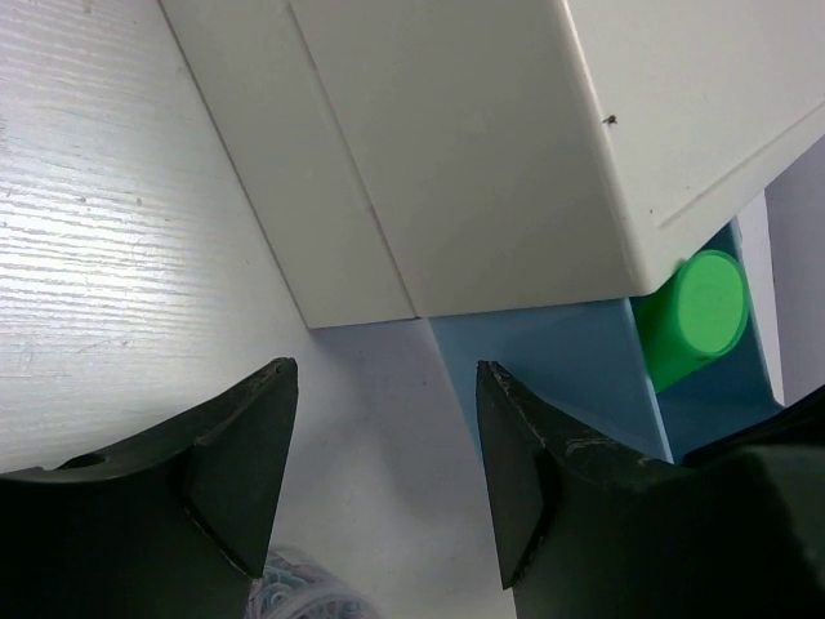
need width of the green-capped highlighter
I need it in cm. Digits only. 2.5
